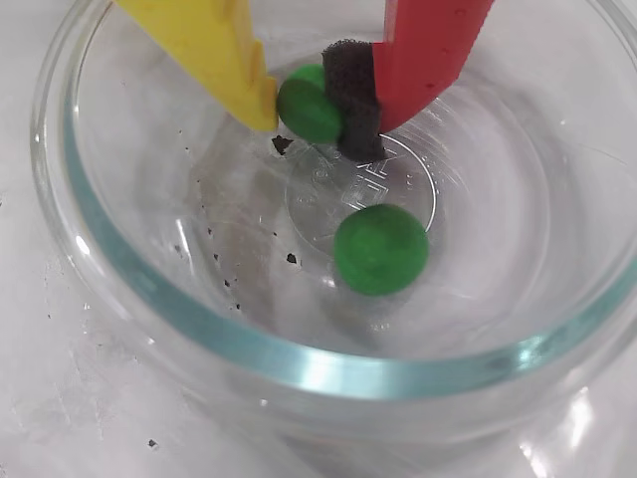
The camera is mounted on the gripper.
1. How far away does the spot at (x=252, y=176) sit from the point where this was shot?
107 mm.
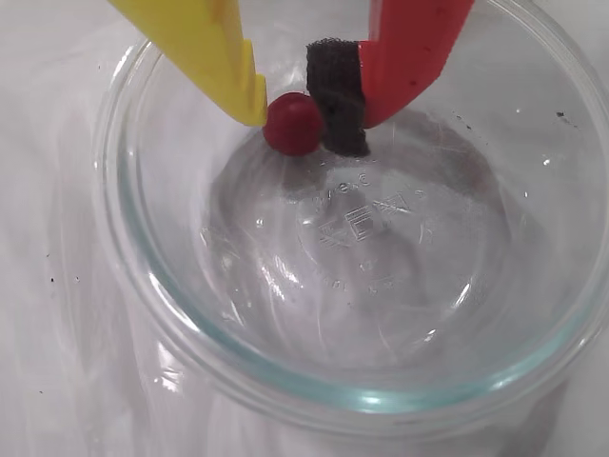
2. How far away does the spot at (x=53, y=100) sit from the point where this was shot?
137 mm.
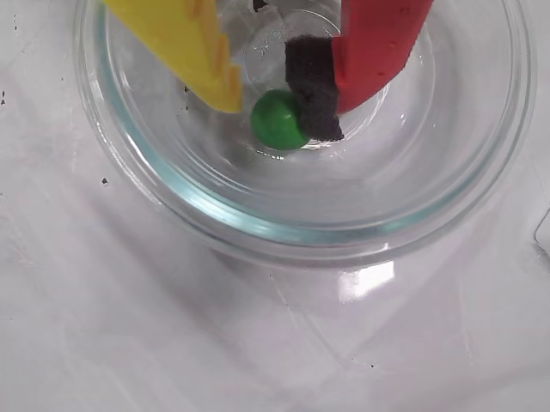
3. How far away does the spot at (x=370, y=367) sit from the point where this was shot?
116 mm.
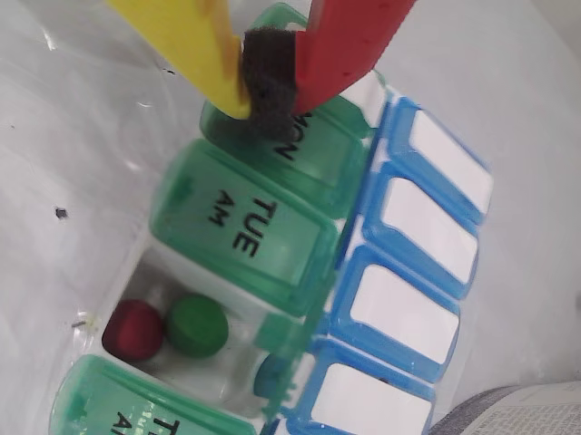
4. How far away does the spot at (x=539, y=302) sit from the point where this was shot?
107 mm.
